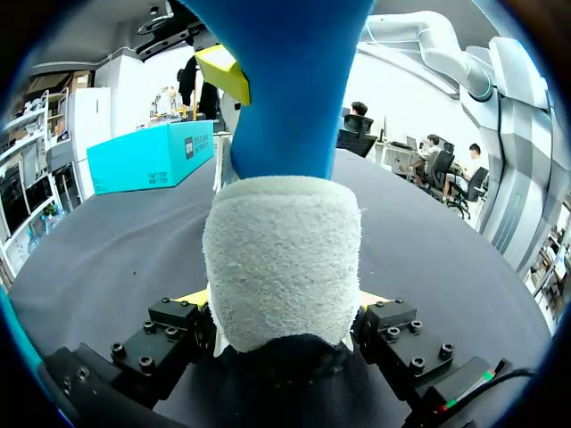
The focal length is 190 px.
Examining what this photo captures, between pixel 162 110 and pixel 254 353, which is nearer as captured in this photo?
pixel 254 353

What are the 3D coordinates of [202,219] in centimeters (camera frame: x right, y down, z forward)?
(-11.3, 0.2, 24.8)

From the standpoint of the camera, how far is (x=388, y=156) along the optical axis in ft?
8.772

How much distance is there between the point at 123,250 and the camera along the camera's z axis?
172mm

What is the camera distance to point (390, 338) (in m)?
0.054

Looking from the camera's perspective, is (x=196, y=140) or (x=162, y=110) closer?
(x=196, y=140)

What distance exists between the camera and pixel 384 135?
9.039ft

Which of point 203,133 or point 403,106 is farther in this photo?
point 403,106

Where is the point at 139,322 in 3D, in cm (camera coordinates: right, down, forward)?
(-11.7, 8.5, 10.2)

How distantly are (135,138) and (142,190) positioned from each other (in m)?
0.123

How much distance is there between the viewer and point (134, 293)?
4.91 inches

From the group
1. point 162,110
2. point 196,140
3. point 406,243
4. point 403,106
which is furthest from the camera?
point 403,106

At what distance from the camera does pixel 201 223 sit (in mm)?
239

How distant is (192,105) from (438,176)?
3.846 m

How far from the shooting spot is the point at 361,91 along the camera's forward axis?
100.60 inches

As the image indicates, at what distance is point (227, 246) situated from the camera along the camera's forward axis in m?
0.058

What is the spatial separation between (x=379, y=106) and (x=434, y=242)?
11.711 feet

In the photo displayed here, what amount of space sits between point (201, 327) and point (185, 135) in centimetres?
45.4

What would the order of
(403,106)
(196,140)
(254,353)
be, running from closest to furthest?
(254,353)
(196,140)
(403,106)

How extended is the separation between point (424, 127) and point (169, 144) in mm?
4511

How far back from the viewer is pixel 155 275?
0.150 metres

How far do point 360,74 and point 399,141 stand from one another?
1.457 m

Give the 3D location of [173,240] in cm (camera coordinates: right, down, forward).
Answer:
(-13.5, 2.7, 20.2)
